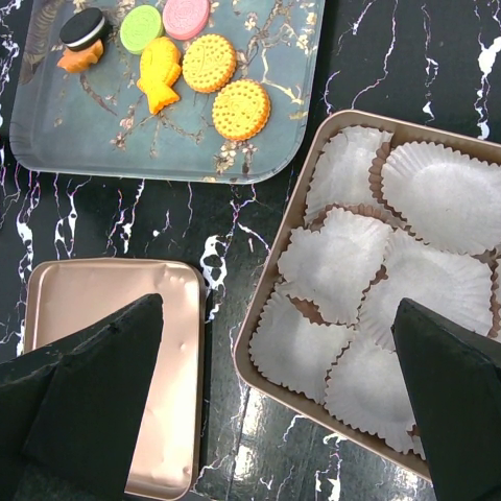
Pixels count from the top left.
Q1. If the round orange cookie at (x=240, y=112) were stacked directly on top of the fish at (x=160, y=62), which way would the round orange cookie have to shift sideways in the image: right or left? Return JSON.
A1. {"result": "left"}

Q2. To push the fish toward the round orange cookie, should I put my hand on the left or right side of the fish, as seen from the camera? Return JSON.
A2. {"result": "left"}

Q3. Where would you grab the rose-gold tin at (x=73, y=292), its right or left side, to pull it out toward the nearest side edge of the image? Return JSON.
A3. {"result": "left"}

